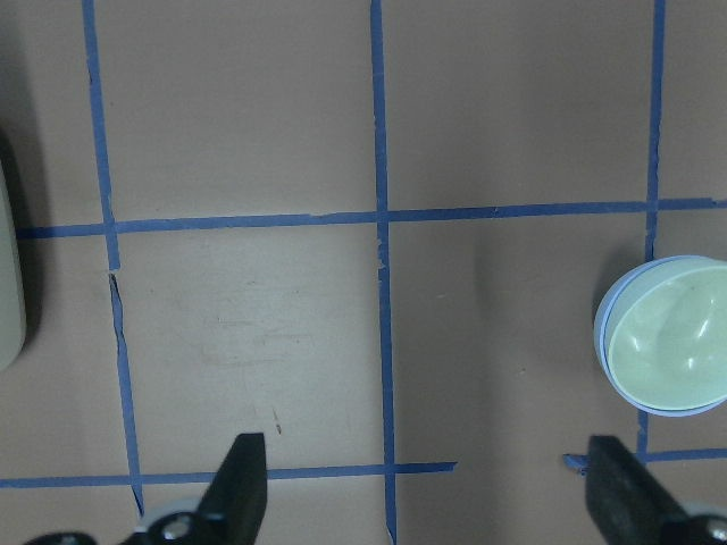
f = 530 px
From the spot at pixel column 666, row 193, how far is the green bowl @ column 670, row 348?
0.137 m
Find out if the green bowl @ column 670, row 348 is farther than 0.2 m from the camera
yes
Which one is deeper in the image, the spot at pixel column 666, row 193 or the spot at pixel column 601, row 442?
the spot at pixel column 666, row 193
For this image, determine the depth of the spot at pixel column 122, row 92.
0.452 m
Tell me the distance between the camera and the spot at pixel column 170, row 82.
0.451 m
Guess how far the spot at pixel column 163, row 135 is from the lens.
0.457 m
Is the distance from the camera to the spot at pixel column 642, row 516 greater than the distance to the spot at pixel column 359, row 217?
no
